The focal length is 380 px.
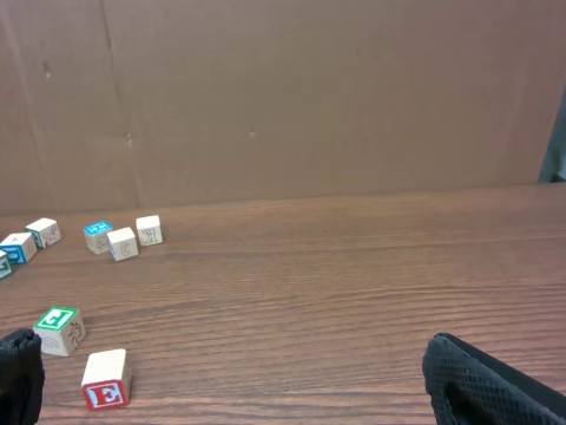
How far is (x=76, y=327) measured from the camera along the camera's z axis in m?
0.337

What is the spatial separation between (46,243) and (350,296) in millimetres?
411

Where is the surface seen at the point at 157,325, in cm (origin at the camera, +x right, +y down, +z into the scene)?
(-12.4, 11.1, 36.7)

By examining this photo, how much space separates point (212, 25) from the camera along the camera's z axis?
1.685ft

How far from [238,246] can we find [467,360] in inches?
16.93

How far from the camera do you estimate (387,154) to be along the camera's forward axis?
62.2cm

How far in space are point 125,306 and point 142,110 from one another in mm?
302

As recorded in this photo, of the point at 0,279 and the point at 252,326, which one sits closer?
the point at 252,326

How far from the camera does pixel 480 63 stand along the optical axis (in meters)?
0.577

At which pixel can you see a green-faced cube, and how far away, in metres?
(58,328), 0.317 metres

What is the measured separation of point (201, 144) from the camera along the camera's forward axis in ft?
1.915

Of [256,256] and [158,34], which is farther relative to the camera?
[158,34]

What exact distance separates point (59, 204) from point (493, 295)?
62.5cm

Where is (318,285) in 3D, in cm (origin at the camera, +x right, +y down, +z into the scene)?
(3.8, 7.9, 42.6)

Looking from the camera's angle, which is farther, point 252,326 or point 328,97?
point 328,97

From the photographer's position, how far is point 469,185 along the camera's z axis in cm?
66.0

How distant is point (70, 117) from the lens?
0.545 meters

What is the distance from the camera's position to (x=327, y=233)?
530 mm
